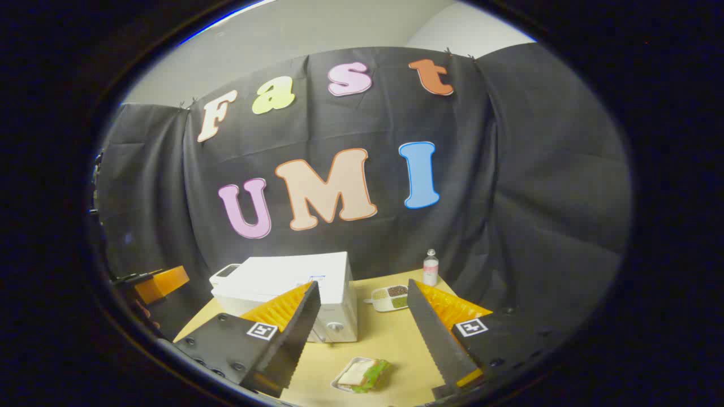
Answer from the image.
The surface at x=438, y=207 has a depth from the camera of 73.5 centimeters.
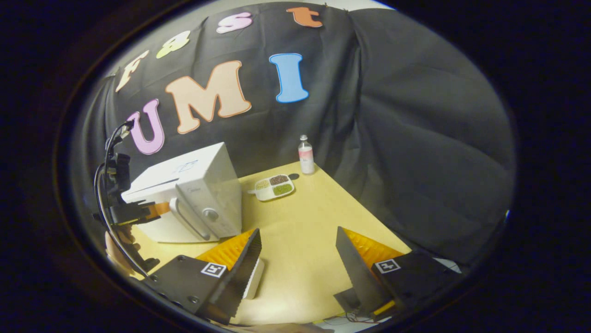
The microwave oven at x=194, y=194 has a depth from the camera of 27.7 centimeters.
